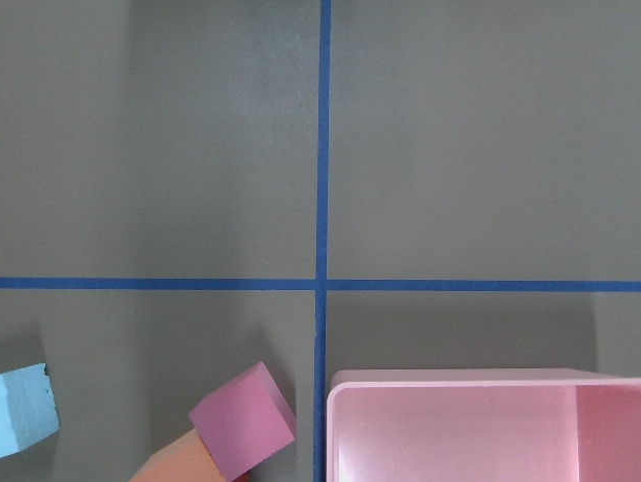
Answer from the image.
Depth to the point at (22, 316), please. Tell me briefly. 41.3 centimeters from the camera.
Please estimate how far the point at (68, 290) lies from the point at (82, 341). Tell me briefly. Around 4.6 centimeters.
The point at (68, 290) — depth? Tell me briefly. Depth: 41.7 centimeters.
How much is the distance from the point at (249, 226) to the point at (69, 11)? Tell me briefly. Around 26.1 centimeters.
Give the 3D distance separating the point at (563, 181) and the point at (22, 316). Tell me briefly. Around 50.7 centimeters.
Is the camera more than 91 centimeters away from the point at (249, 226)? No
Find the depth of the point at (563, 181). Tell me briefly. It's roughly 45.2 centimeters from the lens.
